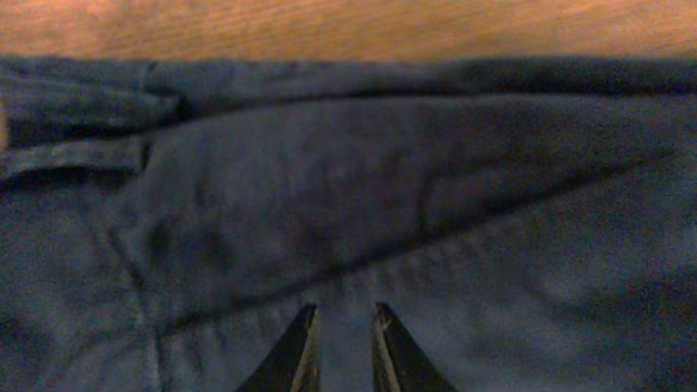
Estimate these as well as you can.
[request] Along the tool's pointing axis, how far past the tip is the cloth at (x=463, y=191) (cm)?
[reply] 5.1 cm
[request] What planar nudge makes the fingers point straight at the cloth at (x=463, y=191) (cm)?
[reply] right by 4.4 cm, then up by 1.5 cm
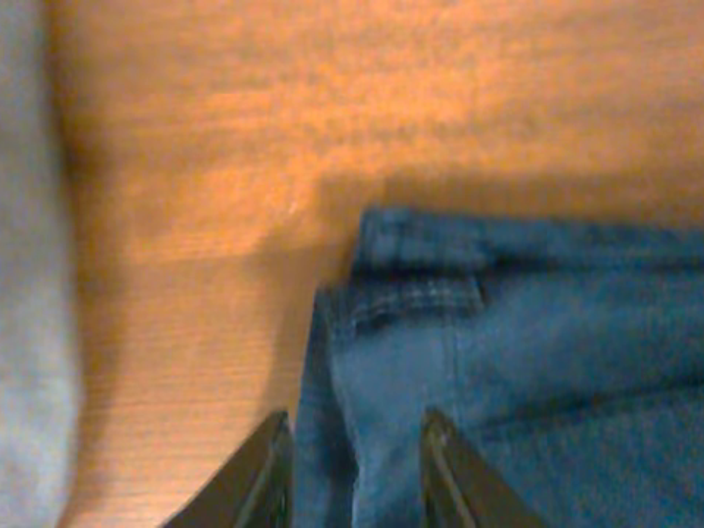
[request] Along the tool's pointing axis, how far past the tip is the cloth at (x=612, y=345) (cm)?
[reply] 7.7 cm
